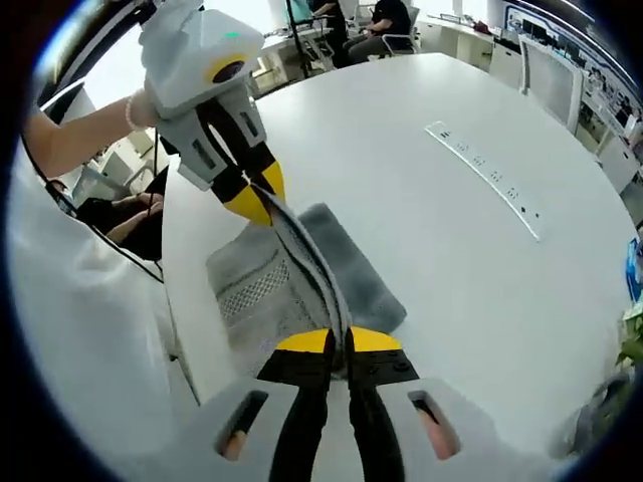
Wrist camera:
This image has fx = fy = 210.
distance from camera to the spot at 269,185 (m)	0.18
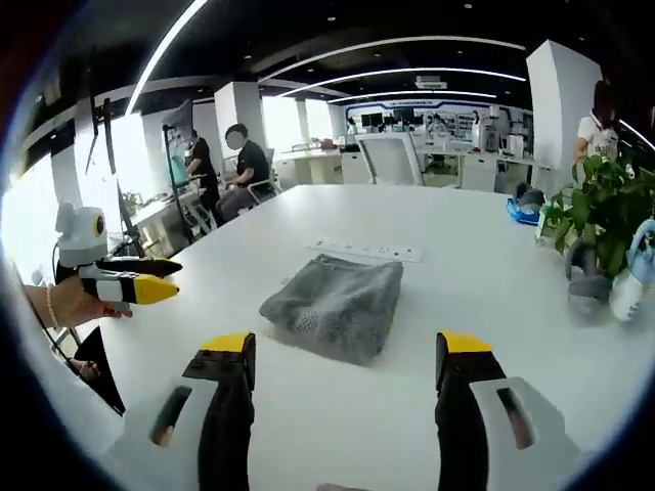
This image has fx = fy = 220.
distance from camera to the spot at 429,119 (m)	4.85
